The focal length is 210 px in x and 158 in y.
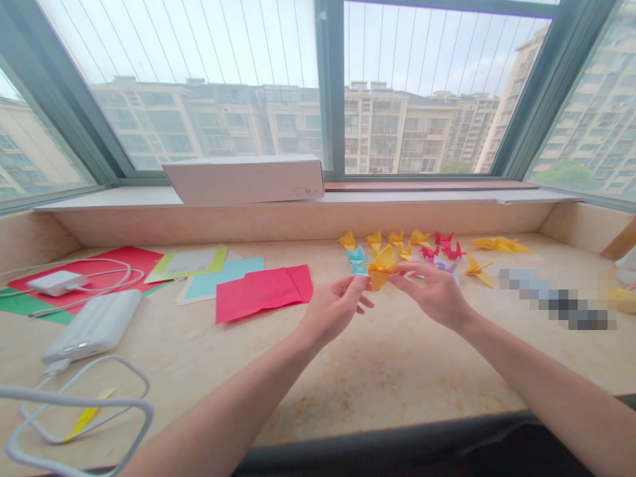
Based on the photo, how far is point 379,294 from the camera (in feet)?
1.374

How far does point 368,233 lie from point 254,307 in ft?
1.377

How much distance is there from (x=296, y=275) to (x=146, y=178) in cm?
76.4

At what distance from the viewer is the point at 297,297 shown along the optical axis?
431 mm

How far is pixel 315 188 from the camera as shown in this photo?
56.5cm

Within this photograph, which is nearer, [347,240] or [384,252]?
[384,252]

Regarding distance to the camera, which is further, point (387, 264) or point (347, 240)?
point (347, 240)

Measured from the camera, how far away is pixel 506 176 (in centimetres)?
76.5

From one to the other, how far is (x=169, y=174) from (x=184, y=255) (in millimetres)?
274

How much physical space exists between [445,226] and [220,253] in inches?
27.30

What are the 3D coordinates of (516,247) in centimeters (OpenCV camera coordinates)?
(58.1, 3.8, 52.8)

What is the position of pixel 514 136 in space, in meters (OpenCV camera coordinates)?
(0.776, -0.536, 0.700)

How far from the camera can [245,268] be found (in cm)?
54.5

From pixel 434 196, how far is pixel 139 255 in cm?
90.5

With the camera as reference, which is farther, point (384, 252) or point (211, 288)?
point (211, 288)

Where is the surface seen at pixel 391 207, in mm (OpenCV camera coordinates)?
(233, -129, 630)

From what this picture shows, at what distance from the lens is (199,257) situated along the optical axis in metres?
0.611

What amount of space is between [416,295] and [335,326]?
11.6 cm

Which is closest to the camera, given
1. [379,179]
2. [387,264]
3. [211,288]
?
[387,264]

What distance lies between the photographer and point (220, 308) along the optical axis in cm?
42.0

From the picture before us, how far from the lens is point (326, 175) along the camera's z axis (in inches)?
32.83

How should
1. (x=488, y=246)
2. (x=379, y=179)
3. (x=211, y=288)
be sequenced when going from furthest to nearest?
(x=379, y=179) → (x=488, y=246) → (x=211, y=288)

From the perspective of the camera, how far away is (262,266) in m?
0.555
